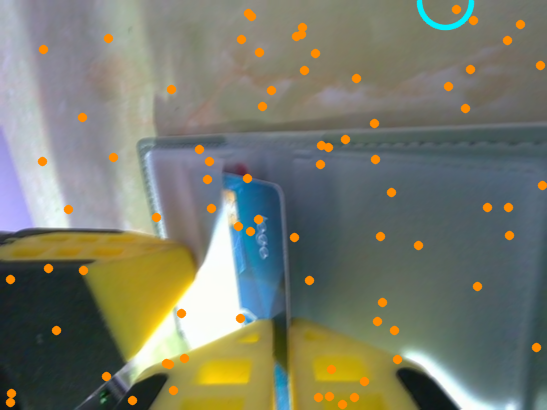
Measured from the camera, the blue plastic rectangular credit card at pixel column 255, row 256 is 10.0 centimetres away.
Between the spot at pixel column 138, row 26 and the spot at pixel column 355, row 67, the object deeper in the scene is the spot at pixel column 138, row 26.
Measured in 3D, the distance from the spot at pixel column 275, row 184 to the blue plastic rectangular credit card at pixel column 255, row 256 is 2.4 centimetres.
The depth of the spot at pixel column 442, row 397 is 5.4 centimetres.
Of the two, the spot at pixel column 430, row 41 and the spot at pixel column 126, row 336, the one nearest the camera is the spot at pixel column 430, row 41.
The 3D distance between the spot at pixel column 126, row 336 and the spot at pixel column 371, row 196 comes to 8.8 centimetres.
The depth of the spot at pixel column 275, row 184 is 8.9 centimetres.
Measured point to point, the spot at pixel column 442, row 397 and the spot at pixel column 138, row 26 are 15.7 centimetres apart.
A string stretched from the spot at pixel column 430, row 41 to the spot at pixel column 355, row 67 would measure 1.7 centimetres.
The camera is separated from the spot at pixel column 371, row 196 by 7.9 centimetres.
